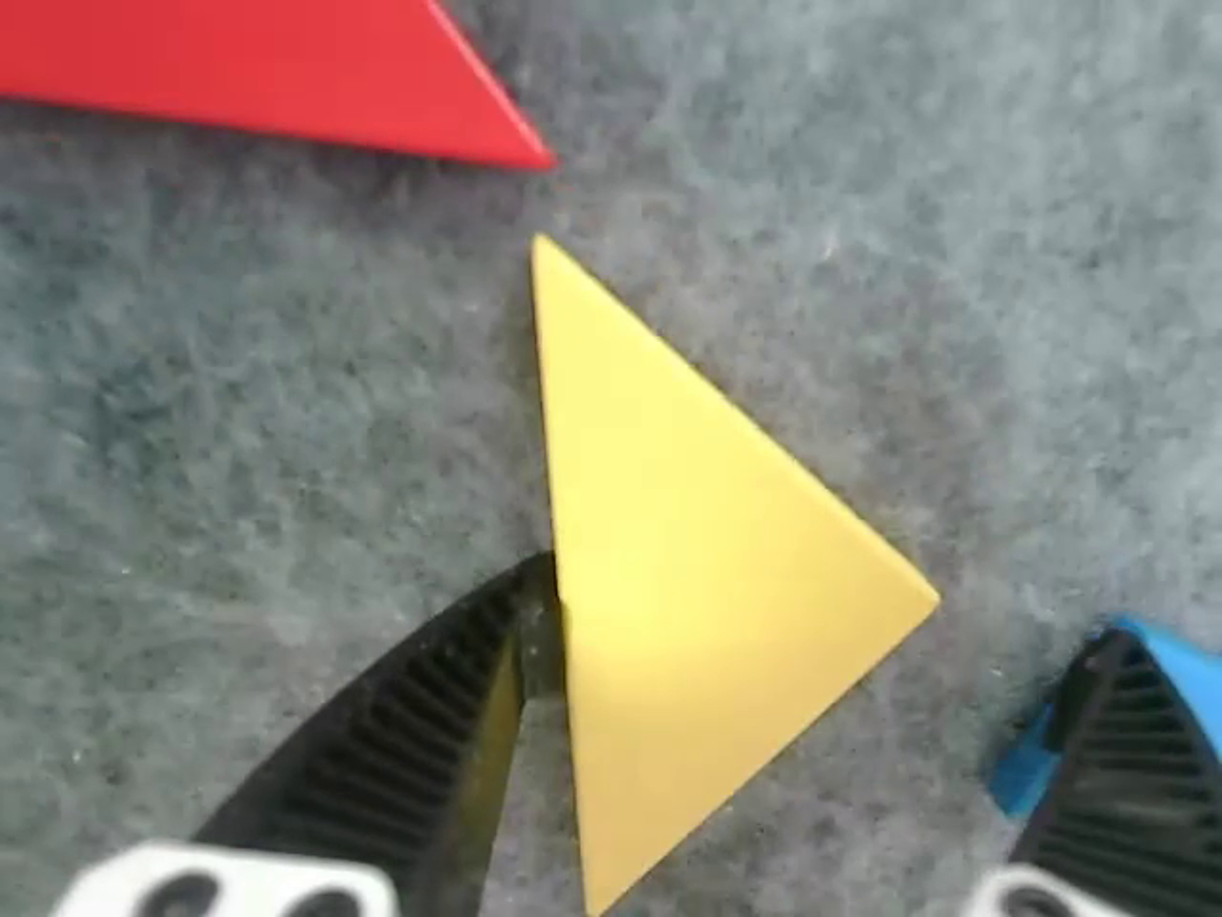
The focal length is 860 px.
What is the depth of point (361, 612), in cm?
11.9
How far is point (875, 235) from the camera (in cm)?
10.7
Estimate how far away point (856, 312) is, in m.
0.110
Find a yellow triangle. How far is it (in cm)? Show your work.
Position in the image: (732, 597)
Endpoints: (557, 575), (890, 547)
Size in pixels = √((890 − 557)² + (575 − 547)²) = 334 px
Actual size ≈ 4.3 cm
Distance = focal length × actual size / size in pixels = 860 × 4.3 / 334 = 11.1 cm
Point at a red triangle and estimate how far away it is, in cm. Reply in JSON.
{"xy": [384, 75], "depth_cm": 8.9}
